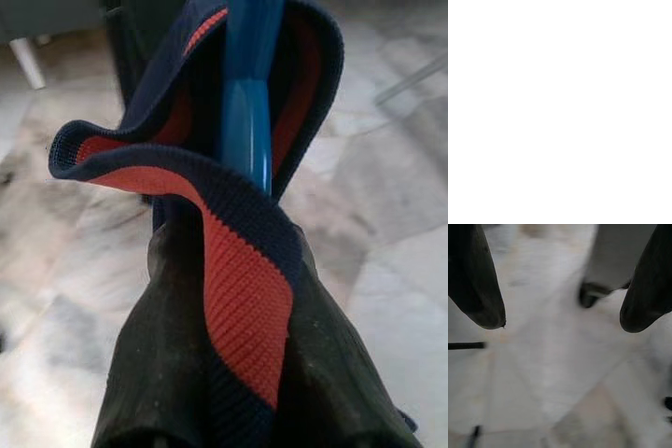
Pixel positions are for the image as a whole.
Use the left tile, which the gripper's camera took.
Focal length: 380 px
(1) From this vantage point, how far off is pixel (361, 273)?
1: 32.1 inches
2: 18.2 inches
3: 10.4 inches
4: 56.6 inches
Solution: 1
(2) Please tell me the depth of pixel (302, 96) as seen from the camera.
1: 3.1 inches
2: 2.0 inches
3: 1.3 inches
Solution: 1
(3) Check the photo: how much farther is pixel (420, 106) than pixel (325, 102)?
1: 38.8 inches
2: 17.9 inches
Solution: 1
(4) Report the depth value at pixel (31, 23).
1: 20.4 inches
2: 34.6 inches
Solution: 2
